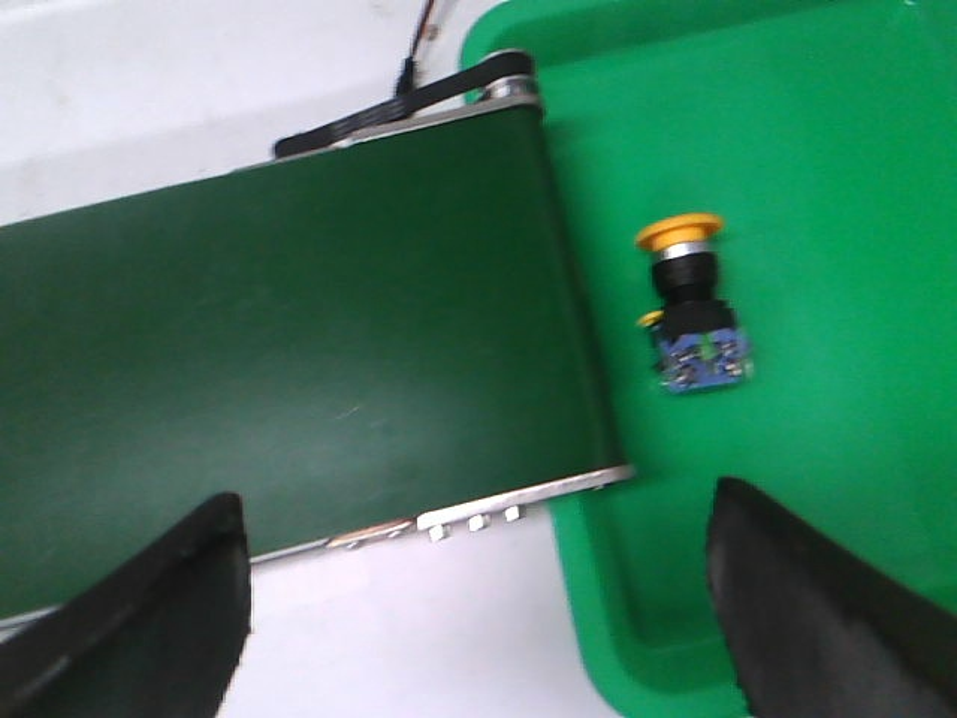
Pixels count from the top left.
The green tray at pixel column 799, row 120: how far in front of the fingers, along the direction the hand points?
Answer: ~28.9 centimeters
Quick one: is the green tray at pixel column 799, row 120 leftward of the tool tip?
Answer: no
Find the gripper-frame vertical offset from the pointing axis to the green tray at pixel column 799, row 120.
Answer: up by 4.4 centimeters
